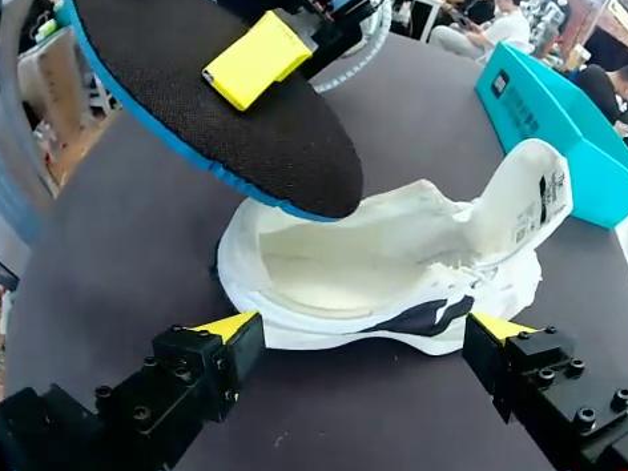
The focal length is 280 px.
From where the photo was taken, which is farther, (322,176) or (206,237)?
(206,237)

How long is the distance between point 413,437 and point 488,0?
2996 millimetres

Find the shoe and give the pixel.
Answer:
[386,266]

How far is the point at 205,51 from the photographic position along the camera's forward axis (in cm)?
8.3

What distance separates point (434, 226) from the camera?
0.543 feet

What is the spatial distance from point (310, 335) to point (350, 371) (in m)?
0.056

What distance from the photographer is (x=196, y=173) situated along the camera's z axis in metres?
0.292

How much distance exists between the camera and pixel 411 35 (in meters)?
1.941

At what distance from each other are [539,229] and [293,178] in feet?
0.397

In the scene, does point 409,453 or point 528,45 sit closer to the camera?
point 409,453

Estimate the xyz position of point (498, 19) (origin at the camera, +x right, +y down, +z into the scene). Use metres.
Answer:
(1.259, -1.577, 1.236)

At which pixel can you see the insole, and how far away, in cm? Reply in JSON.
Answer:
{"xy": [166, 60], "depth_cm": 6.9}

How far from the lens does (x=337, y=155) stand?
0.392 feet

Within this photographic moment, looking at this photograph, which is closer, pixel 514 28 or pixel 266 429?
pixel 266 429

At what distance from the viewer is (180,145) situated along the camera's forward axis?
68mm

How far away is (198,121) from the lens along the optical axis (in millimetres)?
73

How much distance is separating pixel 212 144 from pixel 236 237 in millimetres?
65

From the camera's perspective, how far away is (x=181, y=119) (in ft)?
0.225

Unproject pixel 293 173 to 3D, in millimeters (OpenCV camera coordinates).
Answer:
(-7, -21, 94)
